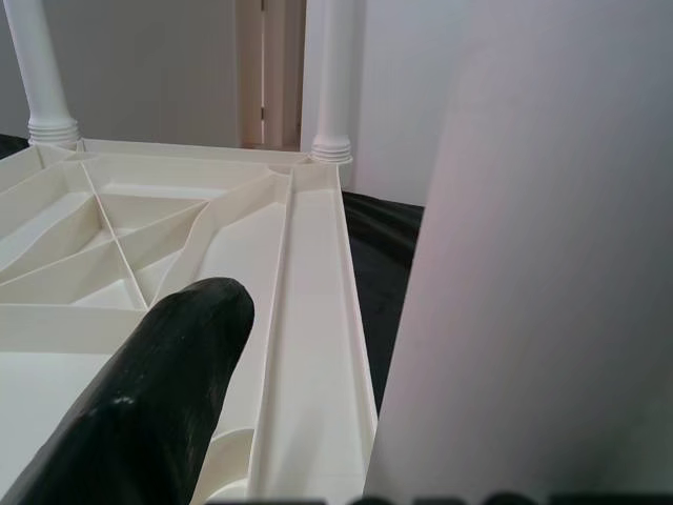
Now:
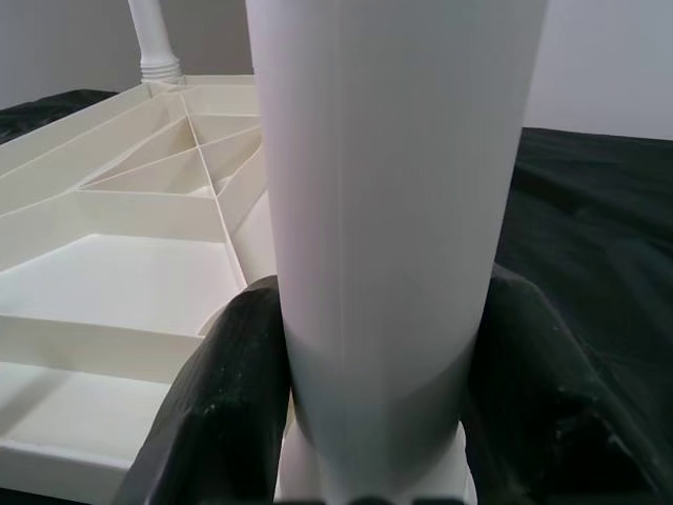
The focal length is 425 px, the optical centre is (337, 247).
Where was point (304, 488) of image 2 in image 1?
out of view
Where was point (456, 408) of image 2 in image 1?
on the gripper
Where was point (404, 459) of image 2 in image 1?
out of view
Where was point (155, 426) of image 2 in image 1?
on the gripper
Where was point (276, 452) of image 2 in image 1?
on the gripper
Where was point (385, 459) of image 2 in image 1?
out of view
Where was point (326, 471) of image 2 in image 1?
out of view
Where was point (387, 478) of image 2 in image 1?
out of view
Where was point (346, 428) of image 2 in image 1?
out of view
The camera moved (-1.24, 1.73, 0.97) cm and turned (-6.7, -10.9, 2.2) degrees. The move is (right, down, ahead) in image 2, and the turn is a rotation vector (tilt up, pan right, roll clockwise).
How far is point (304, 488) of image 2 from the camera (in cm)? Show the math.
Same point in image 1: out of view, so can't triangulate
Estimated depth: about 8.5 cm
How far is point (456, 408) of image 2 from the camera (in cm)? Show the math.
Same point in image 1: it moves with the camera, so can't triangulate
Estimated depth: about 7.5 cm
